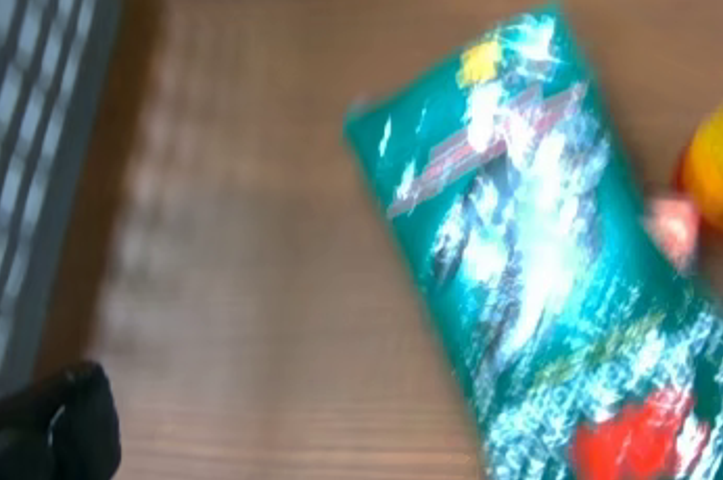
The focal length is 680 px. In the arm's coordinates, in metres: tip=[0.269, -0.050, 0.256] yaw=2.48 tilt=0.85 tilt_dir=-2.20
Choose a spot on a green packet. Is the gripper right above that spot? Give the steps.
Green packet: pixel (607, 366)
Spot straight below the gripper: (465, 425)
Offset right in the picture ~ 0.065 m
Offset up in the picture ~ 0.025 m
Picture right, in the arm's axes = (cos(yaw), sin(yaw)) = (cos(2.48), sin(2.48)) = (-0.789, 0.614)
Picture up, in the arm's axes = (-sin(yaw), cos(yaw)) = (-0.614, -0.789)
Move = offset right * picture right + offset up * picture up = 0.065 * (-0.789, 0.614) + 0.025 * (-0.614, -0.789) = (-0.067, 0.020) m
Goal = tip + move = (0.269, -0.050) + (-0.067, 0.020) = (0.202, -0.030) m
Length of the move = sqrt((-0.067)**2 + 0.020**2) = 0.070 m
Lined up (within 0.02 m)? 0.070 >= 0.02, so no
